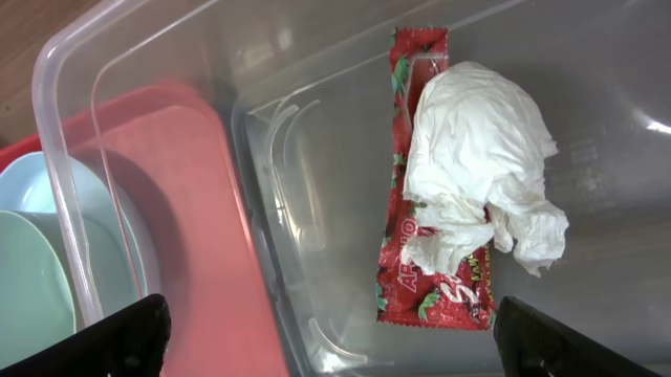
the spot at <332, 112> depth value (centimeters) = 18.3
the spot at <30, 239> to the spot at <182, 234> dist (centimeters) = 10.3
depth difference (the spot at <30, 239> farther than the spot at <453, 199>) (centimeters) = 9.7
